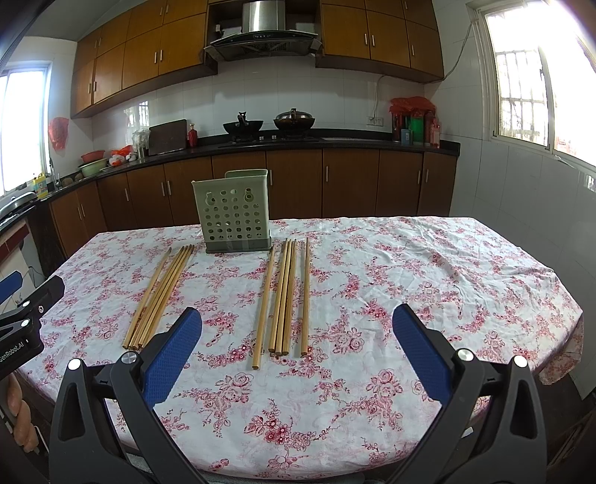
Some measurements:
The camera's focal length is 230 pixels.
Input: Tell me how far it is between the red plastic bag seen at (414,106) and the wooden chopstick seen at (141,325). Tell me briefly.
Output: About 91.4 inches.
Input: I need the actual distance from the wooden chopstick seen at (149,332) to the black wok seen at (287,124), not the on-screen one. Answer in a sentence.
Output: My estimate is 66.3 inches.
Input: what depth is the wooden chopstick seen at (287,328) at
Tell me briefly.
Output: Estimated at 10.4 inches.
